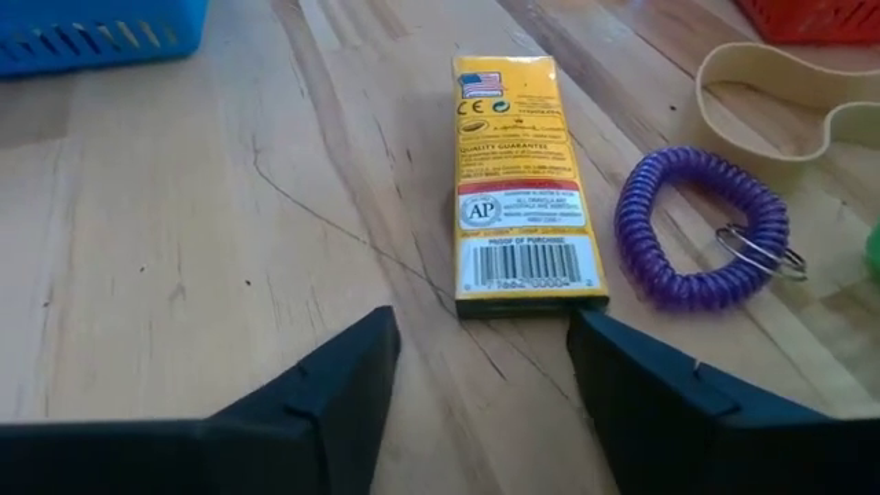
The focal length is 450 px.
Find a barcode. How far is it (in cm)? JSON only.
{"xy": [527, 261], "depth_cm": 9.8}
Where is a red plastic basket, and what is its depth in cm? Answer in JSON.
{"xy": [792, 21], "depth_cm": 16.1}
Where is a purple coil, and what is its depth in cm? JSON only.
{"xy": [717, 289], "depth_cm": 10.0}
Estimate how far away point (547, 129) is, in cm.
12.0
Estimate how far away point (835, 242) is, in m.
0.115
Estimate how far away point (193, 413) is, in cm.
9.1
